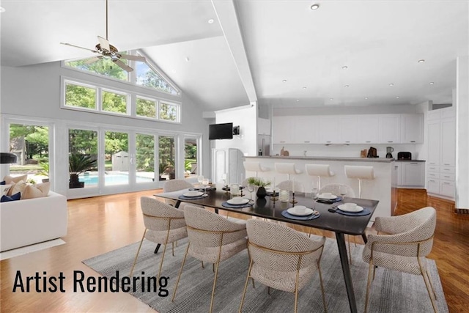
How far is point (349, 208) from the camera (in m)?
2.00
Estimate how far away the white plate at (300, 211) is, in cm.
188.1
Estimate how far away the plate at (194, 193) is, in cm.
263.7
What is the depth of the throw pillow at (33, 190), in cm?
313.4
